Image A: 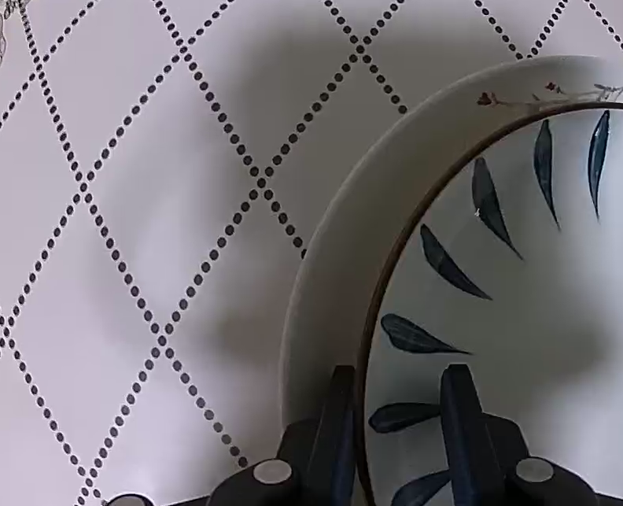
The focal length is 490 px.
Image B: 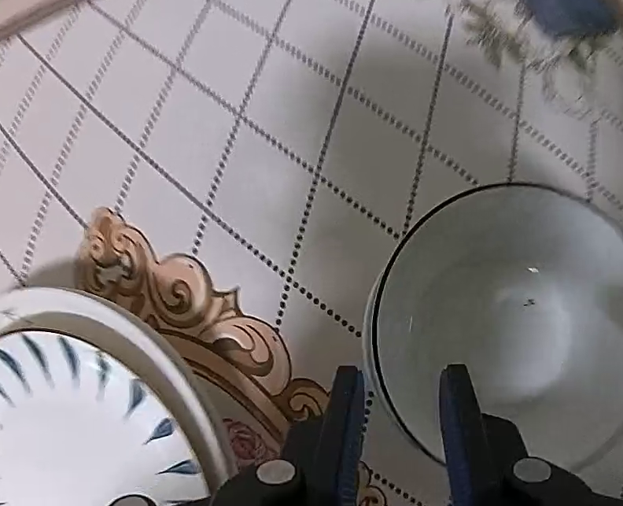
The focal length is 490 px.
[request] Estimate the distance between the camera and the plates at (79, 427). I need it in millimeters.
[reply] around 235mm
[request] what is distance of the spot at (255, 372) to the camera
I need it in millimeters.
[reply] around 263mm
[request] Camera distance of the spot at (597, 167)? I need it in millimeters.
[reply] around 278mm
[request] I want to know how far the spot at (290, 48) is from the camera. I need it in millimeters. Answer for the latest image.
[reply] around 305mm
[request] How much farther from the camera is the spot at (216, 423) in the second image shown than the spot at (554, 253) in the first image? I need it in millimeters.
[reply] 86mm
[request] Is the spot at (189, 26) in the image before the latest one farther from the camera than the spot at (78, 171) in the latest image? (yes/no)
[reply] no
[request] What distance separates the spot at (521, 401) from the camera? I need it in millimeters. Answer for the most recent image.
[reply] around 167mm
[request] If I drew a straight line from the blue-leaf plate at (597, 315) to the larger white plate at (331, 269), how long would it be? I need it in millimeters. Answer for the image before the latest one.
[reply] around 94mm
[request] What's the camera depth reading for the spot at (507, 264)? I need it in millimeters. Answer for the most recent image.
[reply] around 166mm
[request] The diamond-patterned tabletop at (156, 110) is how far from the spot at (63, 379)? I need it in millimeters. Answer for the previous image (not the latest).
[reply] around 109mm
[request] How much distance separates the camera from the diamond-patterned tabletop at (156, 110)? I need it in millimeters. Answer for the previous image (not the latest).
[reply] around 179mm
